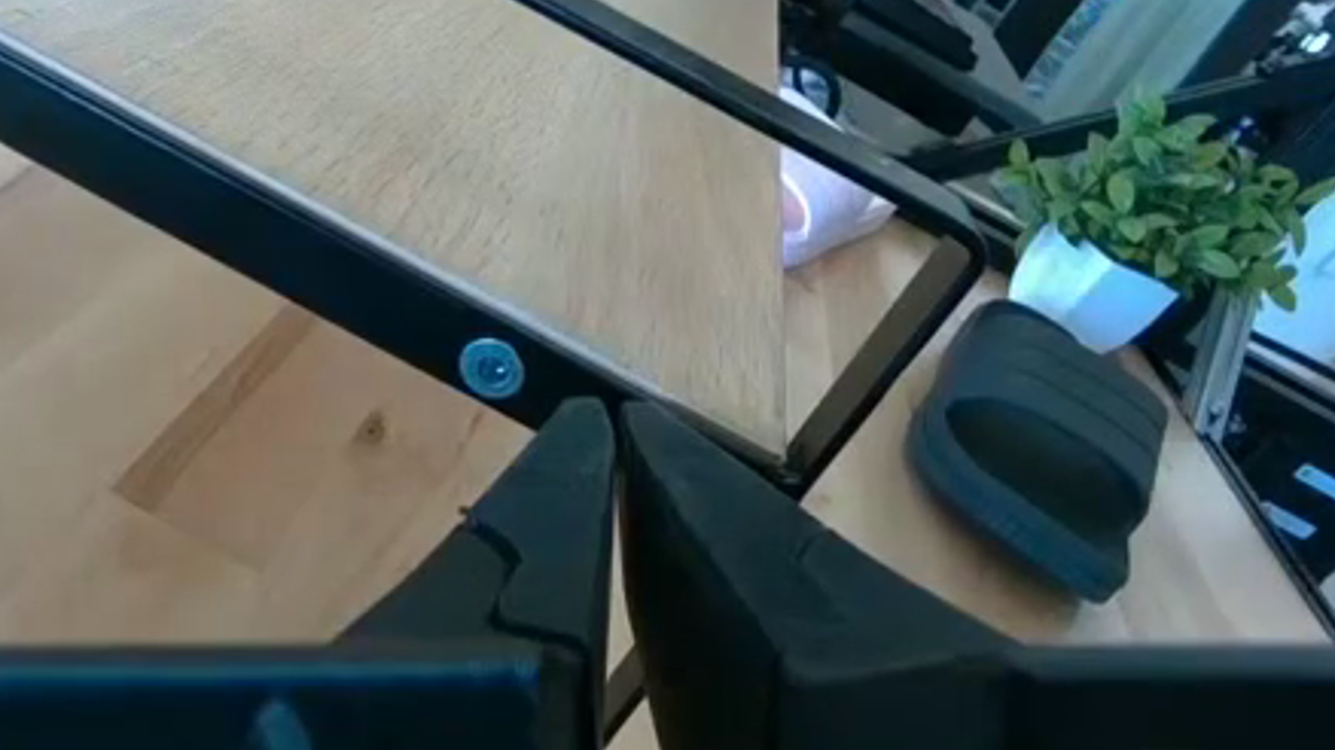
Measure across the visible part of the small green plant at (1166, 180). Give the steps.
Real span: about 10.3 cm
Edges: (1143, 271), (1182, 120)
Apparent span = sqrt((1182 - 1143)^2 + (271 - 120)^2) = 156 px
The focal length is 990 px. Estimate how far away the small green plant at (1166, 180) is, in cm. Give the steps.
Distance = focal length * real span / apparent span = 990 * 10.3 / 156 = 65.4 cm
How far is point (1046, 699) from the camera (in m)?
0.035
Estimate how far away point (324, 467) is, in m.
0.280
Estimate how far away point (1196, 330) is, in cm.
72.3
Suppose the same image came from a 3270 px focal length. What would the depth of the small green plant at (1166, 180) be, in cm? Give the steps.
Distance = focal length * real span / apparent span = 3270 * 10.3 / 156 = 215.9 cm
